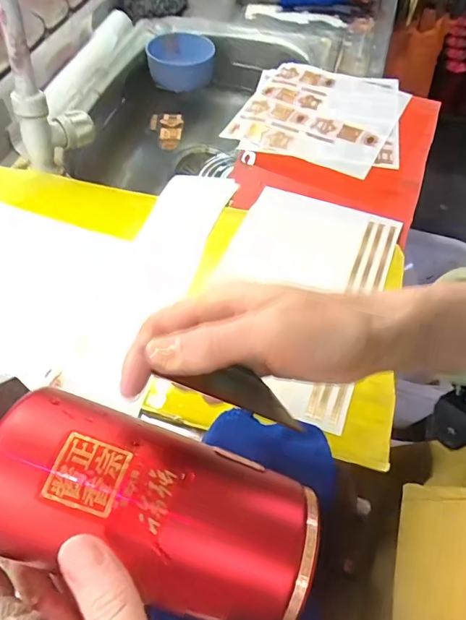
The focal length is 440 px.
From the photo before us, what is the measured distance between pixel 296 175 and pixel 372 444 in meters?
0.325

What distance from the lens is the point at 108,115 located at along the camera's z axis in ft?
2.364

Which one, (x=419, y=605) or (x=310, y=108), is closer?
(x=419, y=605)

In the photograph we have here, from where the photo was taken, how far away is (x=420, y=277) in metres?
1.126

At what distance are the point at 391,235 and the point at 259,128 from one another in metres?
0.231

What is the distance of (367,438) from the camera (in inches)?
13.28

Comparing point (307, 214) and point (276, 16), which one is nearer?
point (307, 214)

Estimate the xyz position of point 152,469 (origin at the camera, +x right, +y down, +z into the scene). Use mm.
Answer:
(-39, 78, 215)

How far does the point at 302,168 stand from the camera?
532 millimetres

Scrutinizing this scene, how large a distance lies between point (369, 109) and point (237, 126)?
0.618 feet

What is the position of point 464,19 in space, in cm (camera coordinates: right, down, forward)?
(103.3, -129.8, 196.3)

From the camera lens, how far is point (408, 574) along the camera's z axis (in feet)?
0.687

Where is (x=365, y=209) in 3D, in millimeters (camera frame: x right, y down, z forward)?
(145, -111, 485)

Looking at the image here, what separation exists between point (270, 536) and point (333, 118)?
20.78 inches

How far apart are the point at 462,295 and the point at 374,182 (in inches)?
11.71

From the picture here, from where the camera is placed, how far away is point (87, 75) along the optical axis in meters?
0.638

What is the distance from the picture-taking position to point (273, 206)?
497 millimetres

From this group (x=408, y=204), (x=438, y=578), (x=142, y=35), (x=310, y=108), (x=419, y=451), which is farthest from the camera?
(x=142, y=35)

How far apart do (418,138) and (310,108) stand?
0.481ft

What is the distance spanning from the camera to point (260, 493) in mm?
236

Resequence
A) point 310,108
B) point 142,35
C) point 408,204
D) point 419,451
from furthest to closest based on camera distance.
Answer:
point 142,35, point 310,108, point 408,204, point 419,451

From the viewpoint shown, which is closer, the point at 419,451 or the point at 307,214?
the point at 419,451

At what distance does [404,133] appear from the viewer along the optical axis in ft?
1.885
